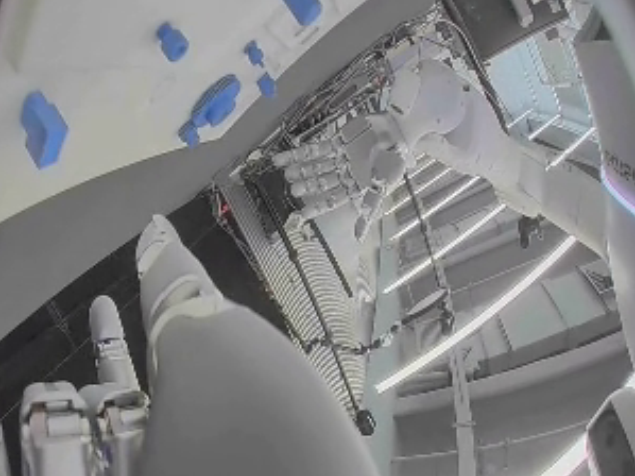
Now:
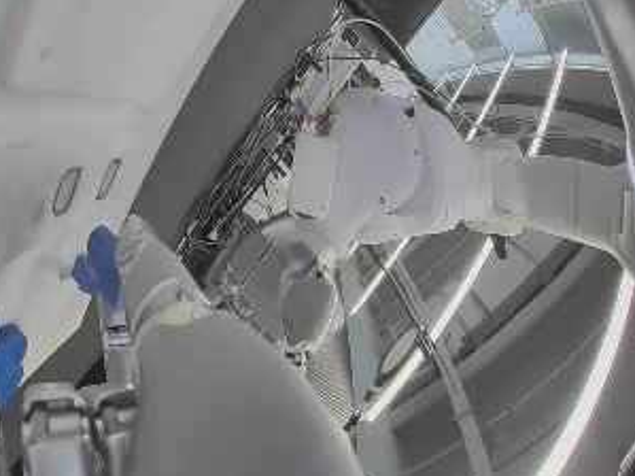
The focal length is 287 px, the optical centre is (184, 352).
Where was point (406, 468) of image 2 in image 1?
[398, 454]
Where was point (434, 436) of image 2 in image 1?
[430, 434]
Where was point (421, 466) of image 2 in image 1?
[412, 458]
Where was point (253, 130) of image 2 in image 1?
[350, 68]
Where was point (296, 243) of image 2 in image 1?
[383, 128]
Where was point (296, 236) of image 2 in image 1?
[384, 124]
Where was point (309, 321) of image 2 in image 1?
[386, 168]
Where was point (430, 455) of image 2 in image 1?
[422, 452]
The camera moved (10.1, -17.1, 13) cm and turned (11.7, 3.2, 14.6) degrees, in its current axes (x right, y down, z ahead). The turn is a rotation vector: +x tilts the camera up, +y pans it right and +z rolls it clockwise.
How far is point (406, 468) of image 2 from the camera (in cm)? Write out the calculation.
Same point in image 1: (398, 454)
Lens distortion: too large to triangulate
Estimated depth ≈ 253.8 cm
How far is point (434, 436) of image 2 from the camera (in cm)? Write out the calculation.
Same point in image 1: (430, 434)
Lens distortion: too large to triangulate
Estimated depth ≈ 236.3 cm
